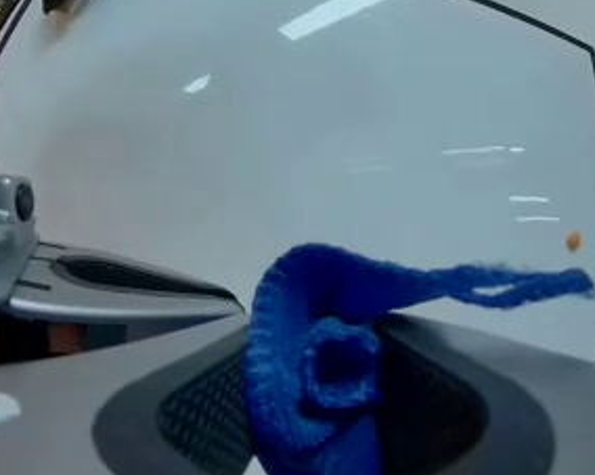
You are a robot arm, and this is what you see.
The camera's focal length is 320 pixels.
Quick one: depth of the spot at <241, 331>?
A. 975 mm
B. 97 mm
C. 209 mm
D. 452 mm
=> B. 97 mm
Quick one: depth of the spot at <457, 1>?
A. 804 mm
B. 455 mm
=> B. 455 mm
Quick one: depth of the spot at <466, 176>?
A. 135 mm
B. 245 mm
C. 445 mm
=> C. 445 mm
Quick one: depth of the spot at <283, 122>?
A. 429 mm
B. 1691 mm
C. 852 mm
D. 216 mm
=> A. 429 mm
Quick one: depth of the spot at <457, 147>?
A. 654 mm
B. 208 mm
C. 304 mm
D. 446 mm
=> D. 446 mm
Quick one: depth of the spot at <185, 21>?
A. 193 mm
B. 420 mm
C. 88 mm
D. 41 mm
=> B. 420 mm
